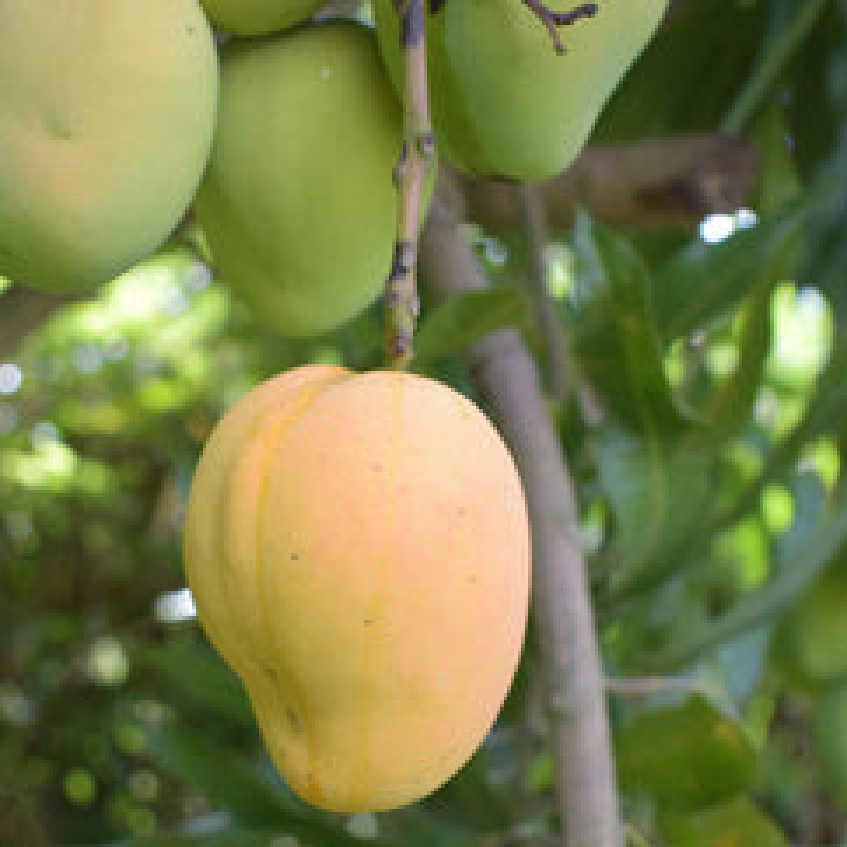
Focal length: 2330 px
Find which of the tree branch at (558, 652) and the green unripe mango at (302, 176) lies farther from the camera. the tree branch
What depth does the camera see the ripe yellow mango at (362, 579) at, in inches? 22.1 in
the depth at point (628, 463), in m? 0.905 m
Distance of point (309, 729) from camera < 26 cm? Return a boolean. false
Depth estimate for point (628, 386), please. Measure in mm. 874 mm
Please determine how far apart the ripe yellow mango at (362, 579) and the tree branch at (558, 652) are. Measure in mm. 244 mm
